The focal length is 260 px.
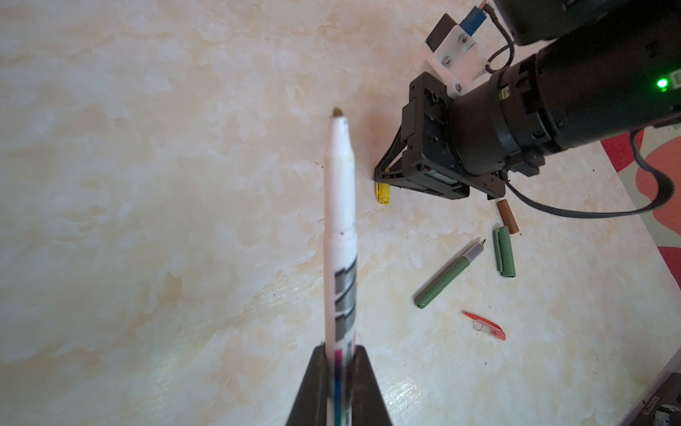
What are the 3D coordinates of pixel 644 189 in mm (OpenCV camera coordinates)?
(601, -44, 518)

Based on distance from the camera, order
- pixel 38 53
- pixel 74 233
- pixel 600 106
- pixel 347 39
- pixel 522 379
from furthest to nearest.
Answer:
1. pixel 347 39
2. pixel 522 379
3. pixel 38 53
4. pixel 74 233
5. pixel 600 106

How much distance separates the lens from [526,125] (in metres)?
0.149

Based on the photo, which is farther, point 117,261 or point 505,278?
point 505,278

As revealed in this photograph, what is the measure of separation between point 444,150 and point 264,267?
16.3 cm

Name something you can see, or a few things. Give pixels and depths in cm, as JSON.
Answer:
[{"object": "white pen", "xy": [339, 223], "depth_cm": 7.0}]

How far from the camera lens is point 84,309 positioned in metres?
0.167

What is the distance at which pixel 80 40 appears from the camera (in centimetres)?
21.3

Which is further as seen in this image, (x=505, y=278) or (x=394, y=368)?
(x=505, y=278)

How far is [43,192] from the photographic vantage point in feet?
0.577

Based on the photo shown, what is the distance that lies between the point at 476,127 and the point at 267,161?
175 millimetres

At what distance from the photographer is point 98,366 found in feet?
0.532

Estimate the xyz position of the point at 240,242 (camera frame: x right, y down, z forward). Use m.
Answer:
(-0.082, 0.023, 0.214)

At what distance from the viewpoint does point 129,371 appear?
0.547 feet

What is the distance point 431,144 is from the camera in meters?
0.179

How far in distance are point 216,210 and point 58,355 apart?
0.398ft

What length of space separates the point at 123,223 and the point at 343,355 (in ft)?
0.637

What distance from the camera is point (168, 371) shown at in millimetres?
174
